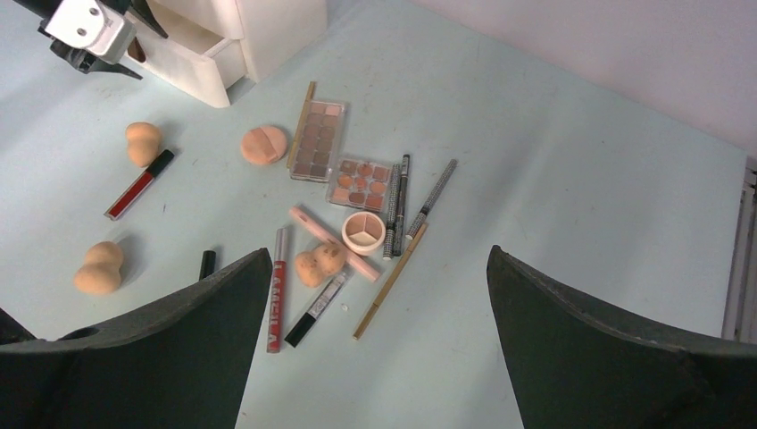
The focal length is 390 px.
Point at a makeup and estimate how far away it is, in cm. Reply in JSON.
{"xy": [145, 179], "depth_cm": 45.6}
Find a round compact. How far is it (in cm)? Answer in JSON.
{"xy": [363, 228], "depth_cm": 43.8}
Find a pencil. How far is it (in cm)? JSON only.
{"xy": [419, 236], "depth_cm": 44.8}
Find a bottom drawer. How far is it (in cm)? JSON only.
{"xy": [195, 58], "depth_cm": 46.7}
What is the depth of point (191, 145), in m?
0.49
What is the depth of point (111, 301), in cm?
39.2
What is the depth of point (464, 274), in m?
0.43
